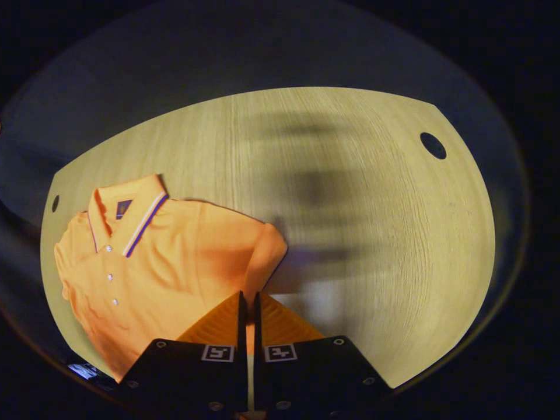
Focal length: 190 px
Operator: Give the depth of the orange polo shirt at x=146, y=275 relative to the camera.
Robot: 16.1 cm
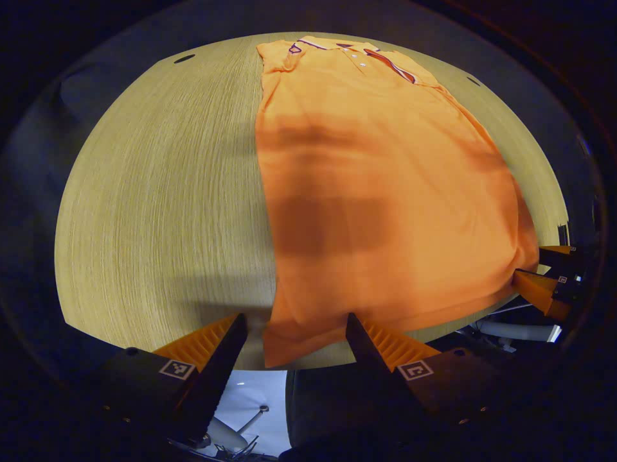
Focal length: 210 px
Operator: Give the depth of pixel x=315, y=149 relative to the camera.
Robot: 16.2 cm
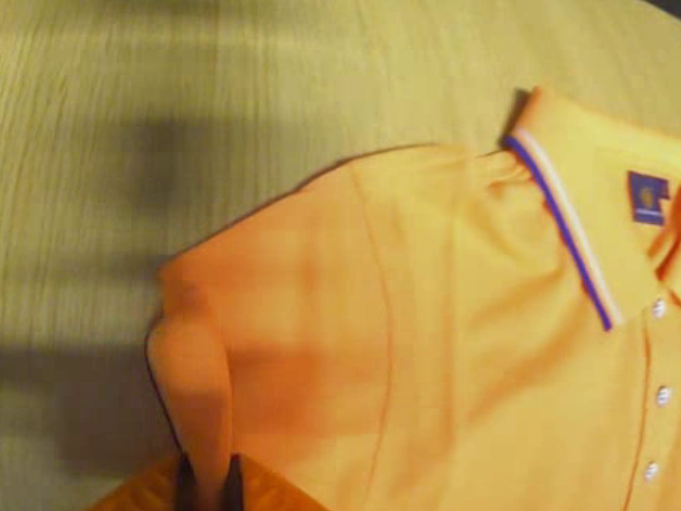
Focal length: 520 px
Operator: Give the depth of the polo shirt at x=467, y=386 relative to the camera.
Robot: 19.5 cm
